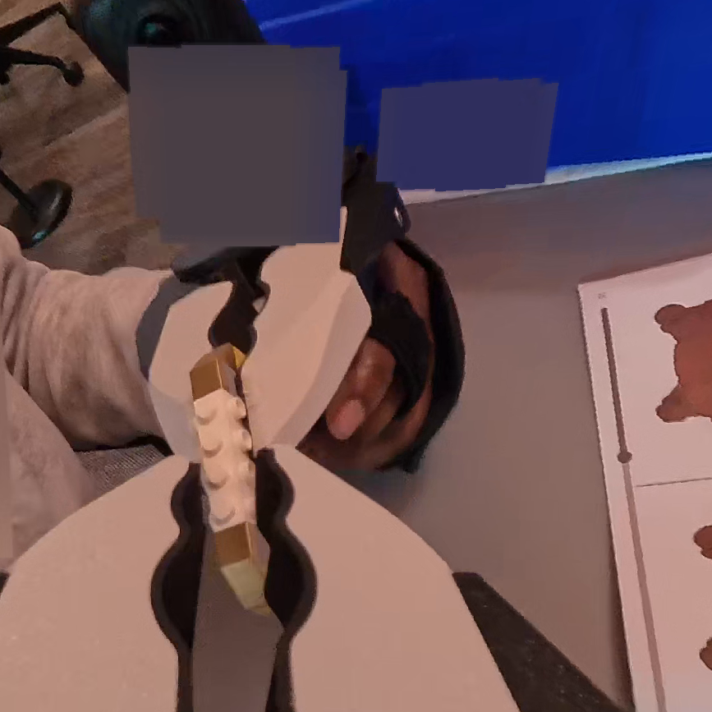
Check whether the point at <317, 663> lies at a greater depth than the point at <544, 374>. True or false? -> False
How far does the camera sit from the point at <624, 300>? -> Looks like 12.2 inches.
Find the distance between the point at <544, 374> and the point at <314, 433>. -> They're about 4.9 inches apart.
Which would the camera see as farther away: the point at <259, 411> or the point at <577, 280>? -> I think the point at <577, 280>.
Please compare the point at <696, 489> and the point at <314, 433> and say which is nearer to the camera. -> Should be the point at <314, 433>.
